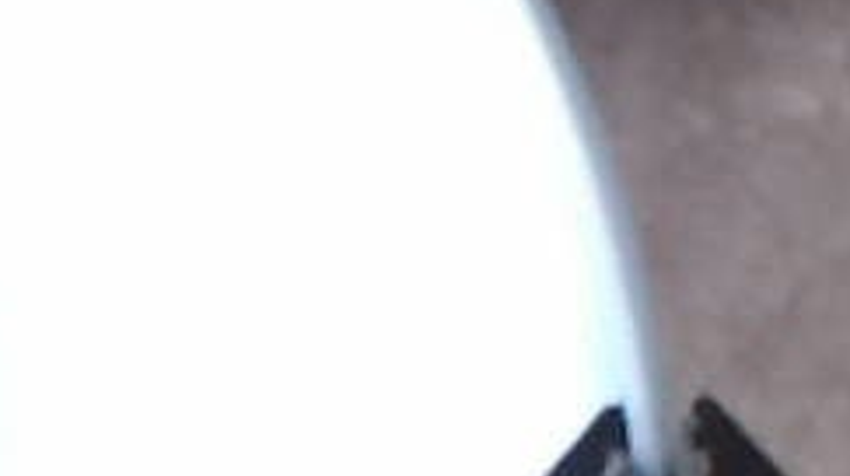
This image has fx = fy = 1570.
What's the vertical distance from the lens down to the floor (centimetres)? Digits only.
26.1

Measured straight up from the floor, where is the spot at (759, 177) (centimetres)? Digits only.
0.0

